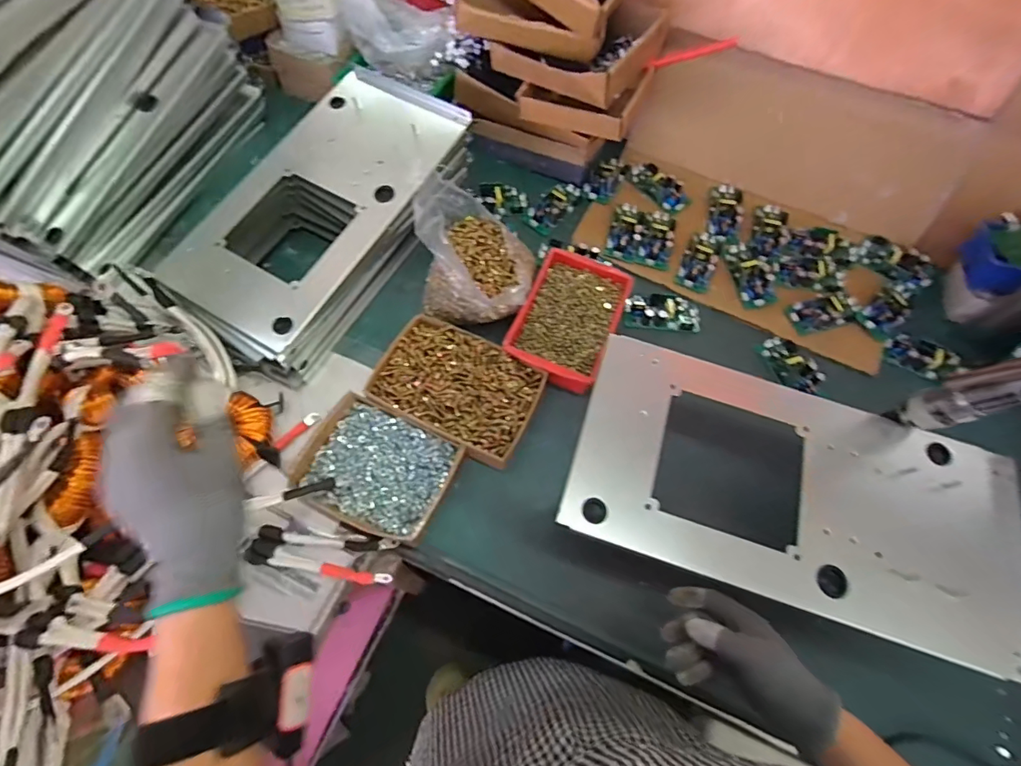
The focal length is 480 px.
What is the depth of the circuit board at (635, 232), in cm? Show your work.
Edges: (608, 228), (674, 243)
Actual span ≈ 11.3 cm
Span in pixels = √((674 - 608)² + (243 - 228)²) = 68 px
Distance from the camera = focal length · actual span / span in pixels = 480 · 11.3 / 68 = 79.8 cm
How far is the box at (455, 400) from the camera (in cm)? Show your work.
Edges: (389, 346), (527, 426)
Actual span ≈ 21.5 cm
Span in pixels = √((527 - 389)² + (426 - 346)²) = 160 px
Distance from the camera = focal length · actual span / span in pixels = 480 · 21.5 / 160 = 64.5 cm
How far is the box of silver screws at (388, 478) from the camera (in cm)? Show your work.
Edges: (313, 435), (438, 506)
Actual span ≈ 18.1 cm
Span in pixels = √((438 - 313)² + (506 - 435)²) = 144 px
Distance from the camera = focal length · actual span / span in pixels = 480 · 18.1 / 144 = 60.3 cm
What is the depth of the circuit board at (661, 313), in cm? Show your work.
Edges: (624, 308), (699, 315)
Actual span ≈ 11.8 cm
Span in pixels = √((699 - 624)² + (315 - 308)²) = 75 px
Distance from the camera = focal length · actual span / span in pixels = 480 · 11.8 / 75 = 75.5 cm
